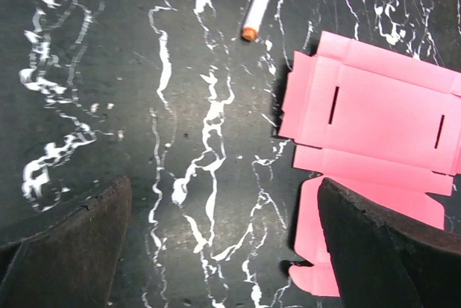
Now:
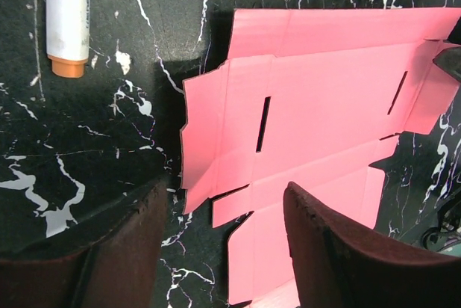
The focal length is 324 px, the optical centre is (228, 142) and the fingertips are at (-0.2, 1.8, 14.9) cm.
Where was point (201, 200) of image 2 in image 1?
[289, 139]
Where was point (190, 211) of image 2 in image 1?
[281, 145]
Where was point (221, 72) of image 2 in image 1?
[313, 58]
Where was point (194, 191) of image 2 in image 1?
[285, 130]
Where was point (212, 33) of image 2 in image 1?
[310, 47]
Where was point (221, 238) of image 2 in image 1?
[297, 184]
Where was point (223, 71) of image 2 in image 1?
[313, 59]
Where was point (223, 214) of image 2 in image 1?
[301, 162]
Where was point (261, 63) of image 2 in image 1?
[334, 64]
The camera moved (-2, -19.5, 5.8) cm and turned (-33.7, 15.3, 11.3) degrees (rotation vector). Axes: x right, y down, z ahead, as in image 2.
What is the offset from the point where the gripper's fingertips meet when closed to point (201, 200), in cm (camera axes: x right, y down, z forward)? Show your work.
Same point in image 1: (289, 139)
Lens distortion: small
Corrected for the turn = (289, 139) rotated by (33.7, -15.3, -11.3) degrees = (179, -83)
Shift in y = -83 - 200 = -283 px
Pixels from centre = -83 - 142 = -225 px
Depth = (focal length * move down - pixels from centre * move ahead) / shift = (324 * (-19.5) - (-225) * 5.8) / (-283) = (-6318 - (-1305)) / (-283) = -5013 / (-283) = 17.7 cm
Right of the camera = (x - centre x) * depth / focal length = (201 - 228) * 17.7 / 324 = -1.5 cm
Down from the camera = (y - centre y) * depth / focal length = (200 - 142) * 17.7 / 324 = 3.2 cm
From the fingertips = (right, down, depth) - fingertips = (-1.5, 3.2, 17.7) - (-0.2, 1.8, 14.9) = (-1.3, 1.4, 2.8) cm
Between the fingers? no
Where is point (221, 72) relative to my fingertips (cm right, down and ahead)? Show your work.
Same point in image 1: (313, 58)
Lens distortion: small
Corrected for the turn = (313, 58) rotated by (33.7, -15.3, -11.3) degrees = (190, -227)
Shift in y = -227 - 72 = -299 px
Pixels from centre = -227 - 142 = -369 px
Depth = (focal length * move down - pixels from centre * move ahead) / shift = (324 * (-19.5) - (-369) * 5.8) / (-299) = (-6318 - (-2140.2)) / (-299) = -4177.8 / (-299) = 14.0 cm
Right of the camera = (x - centre x) * depth / focal length = (221 - 228) * 14.0 / 324 = -0.3 cm
Down from the camera = (y - centre y) * depth / focal length = (72 - 142) * 14.0 / 324 = -3.0 cm
From the fingertips = (right, down, depth) - fingertips = (-0.3, -3.0, 14.0) - (-0.2, 1.8, 14.9) = (-0.1, -4.8, -0.9) cm
Between the fingers? no
